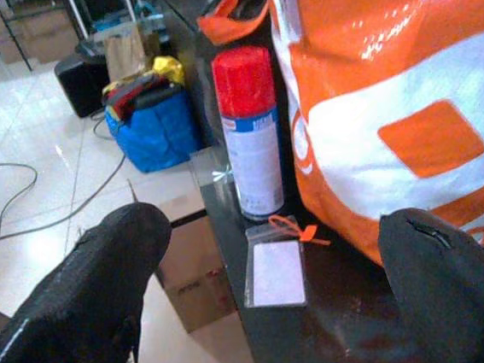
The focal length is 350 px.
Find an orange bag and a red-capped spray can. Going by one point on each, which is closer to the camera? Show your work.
Orange bag: pixel (399, 79), depth ~ 22.5 cm
Red-capped spray can: pixel (242, 69), depth ~ 31.8 cm
Comparison: 22.5 < 31.8
Closer: orange bag
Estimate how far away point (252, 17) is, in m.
0.36
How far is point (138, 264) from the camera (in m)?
0.08
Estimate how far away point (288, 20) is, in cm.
24.5
